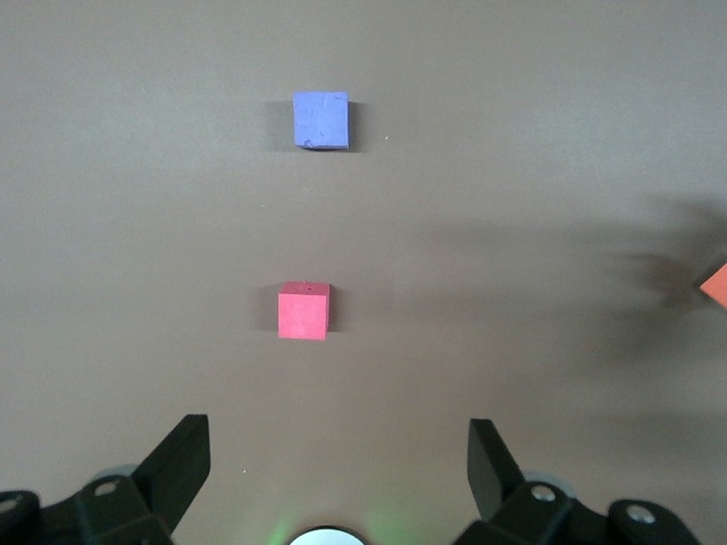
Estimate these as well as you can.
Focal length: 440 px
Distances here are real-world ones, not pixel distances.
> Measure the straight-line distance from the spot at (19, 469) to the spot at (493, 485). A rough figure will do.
~81 centimeters
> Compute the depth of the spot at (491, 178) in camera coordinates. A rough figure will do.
~58 centimeters
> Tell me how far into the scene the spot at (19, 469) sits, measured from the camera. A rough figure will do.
~66 centimeters
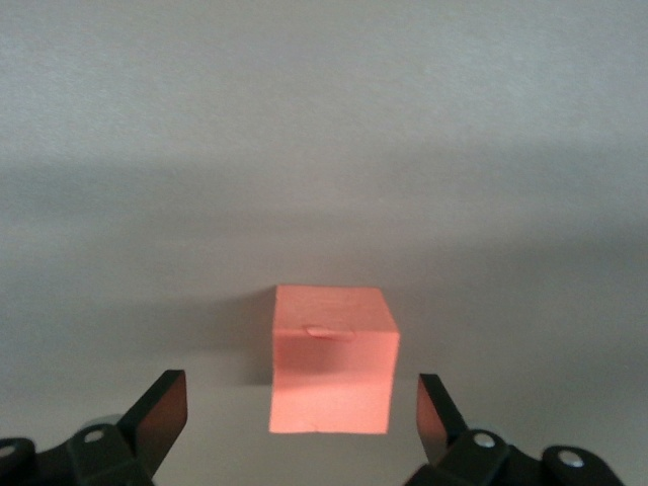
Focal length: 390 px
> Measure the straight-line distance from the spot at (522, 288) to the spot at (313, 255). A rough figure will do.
~13 centimeters
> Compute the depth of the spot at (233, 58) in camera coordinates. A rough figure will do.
~20 centimeters
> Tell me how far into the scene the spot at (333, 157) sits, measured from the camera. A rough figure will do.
~22 centimeters
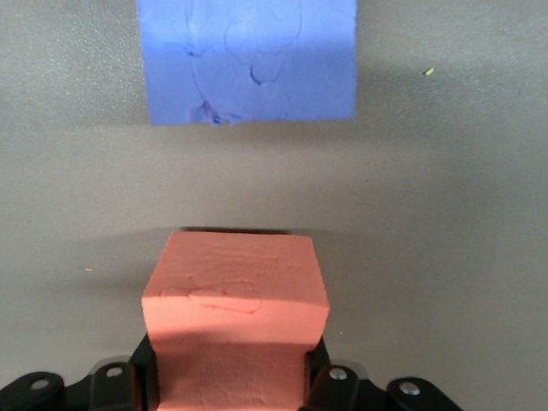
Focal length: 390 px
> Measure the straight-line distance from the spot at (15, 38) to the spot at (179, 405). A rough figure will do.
~16 centimeters
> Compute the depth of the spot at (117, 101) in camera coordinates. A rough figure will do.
~16 centimeters
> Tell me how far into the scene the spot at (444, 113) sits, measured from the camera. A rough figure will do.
~18 centimeters
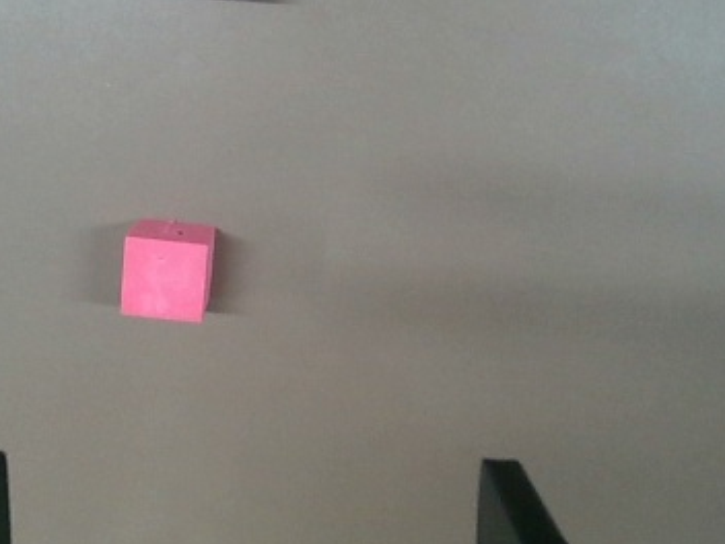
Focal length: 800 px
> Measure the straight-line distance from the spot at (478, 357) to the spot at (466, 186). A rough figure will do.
~14 centimeters
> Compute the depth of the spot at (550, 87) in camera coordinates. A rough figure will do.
~62 centimeters
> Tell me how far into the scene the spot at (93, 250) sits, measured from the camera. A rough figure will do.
~62 centimeters
